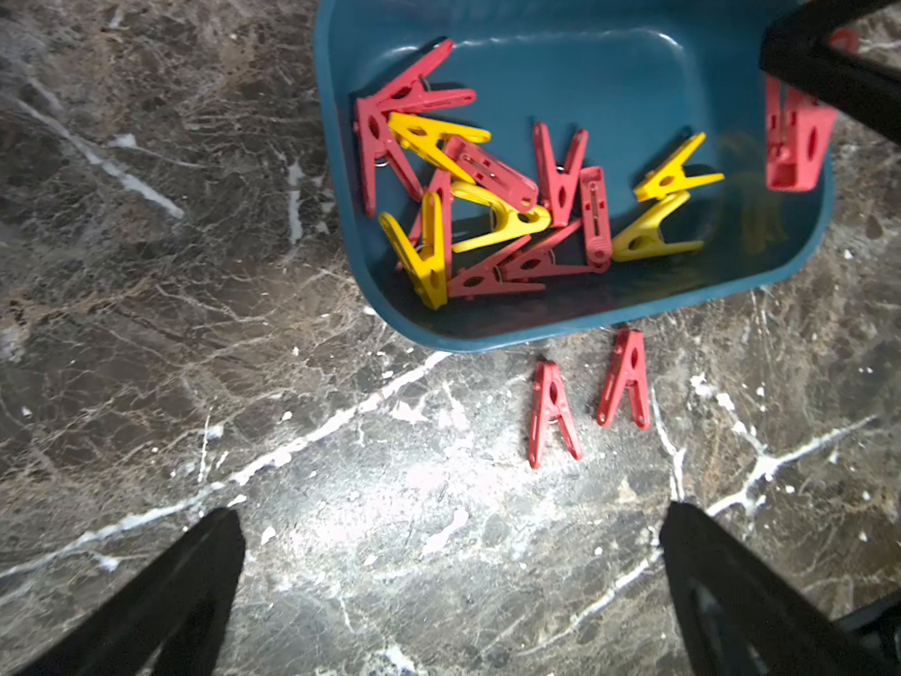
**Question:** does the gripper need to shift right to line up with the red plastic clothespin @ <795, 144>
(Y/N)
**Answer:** Y.

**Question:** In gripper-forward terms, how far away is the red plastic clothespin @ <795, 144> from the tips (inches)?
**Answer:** 4.2 in.

